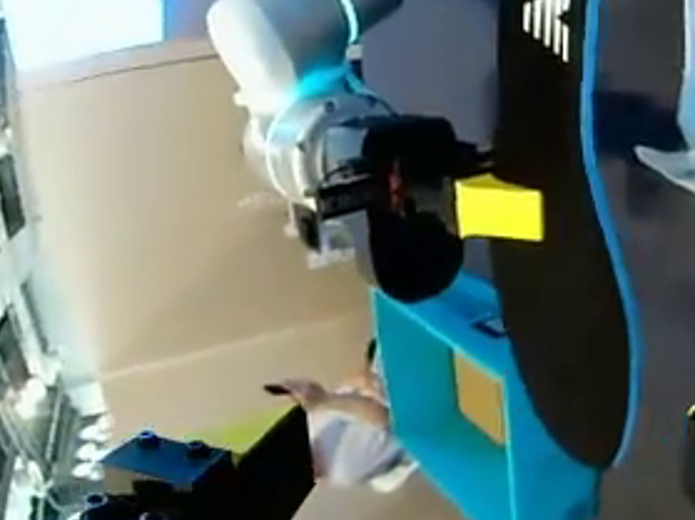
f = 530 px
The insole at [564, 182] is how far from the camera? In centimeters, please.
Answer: Somewhere near 19.2 centimeters.
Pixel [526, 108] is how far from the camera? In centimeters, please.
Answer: Somewhere near 20.6 centimeters.
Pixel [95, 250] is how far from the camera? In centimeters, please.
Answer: Somewhere near 234.0 centimeters.
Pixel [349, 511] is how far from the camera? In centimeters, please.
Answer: Somewhere near 222.5 centimeters.
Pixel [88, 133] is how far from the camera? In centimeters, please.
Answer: Somewhere near 208.0 centimeters.
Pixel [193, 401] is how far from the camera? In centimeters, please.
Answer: Somewhere near 257.8 centimeters.
